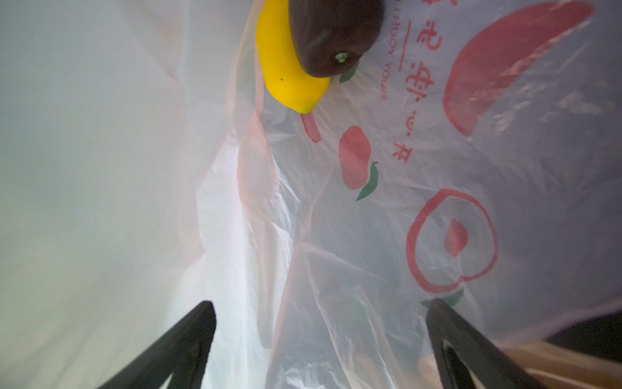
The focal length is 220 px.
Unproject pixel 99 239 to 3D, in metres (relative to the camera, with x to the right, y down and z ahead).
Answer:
(-0.401, 0.086, 0.399)

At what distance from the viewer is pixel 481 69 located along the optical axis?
0.109 meters

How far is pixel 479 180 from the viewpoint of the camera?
0.126 meters

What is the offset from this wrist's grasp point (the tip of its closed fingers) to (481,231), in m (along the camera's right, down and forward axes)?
(0.098, -0.027, 0.035)

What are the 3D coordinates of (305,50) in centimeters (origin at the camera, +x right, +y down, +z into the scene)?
(-0.8, -8.8, 14.7)

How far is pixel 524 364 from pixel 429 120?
0.431 ft

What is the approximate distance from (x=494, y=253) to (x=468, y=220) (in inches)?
0.83

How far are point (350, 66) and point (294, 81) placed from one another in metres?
0.051

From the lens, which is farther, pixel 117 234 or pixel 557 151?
pixel 117 234

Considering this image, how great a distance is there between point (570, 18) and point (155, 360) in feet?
0.572

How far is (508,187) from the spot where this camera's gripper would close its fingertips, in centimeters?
11.6

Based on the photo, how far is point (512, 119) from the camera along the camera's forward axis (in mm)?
105

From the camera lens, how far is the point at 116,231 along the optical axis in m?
0.411

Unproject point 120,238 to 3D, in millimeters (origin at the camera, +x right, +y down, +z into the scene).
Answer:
(-378, 89, 416)

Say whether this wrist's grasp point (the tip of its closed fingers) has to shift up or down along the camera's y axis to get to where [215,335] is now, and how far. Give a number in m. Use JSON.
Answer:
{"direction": "down", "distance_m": 0.212}

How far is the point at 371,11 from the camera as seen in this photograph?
137mm

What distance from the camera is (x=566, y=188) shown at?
0.320 ft

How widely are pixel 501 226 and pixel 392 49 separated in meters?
0.122

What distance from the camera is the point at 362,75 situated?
17.5cm

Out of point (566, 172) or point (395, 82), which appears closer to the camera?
point (566, 172)

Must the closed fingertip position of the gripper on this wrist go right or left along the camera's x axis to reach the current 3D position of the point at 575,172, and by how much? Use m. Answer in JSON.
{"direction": "right", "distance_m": 0.111}

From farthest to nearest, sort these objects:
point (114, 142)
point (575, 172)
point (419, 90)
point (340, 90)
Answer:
point (114, 142) > point (340, 90) > point (419, 90) > point (575, 172)

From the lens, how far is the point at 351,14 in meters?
0.134

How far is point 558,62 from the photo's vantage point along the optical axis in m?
0.087

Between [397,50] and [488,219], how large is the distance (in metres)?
0.113

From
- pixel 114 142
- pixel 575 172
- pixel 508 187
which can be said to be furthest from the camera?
pixel 114 142
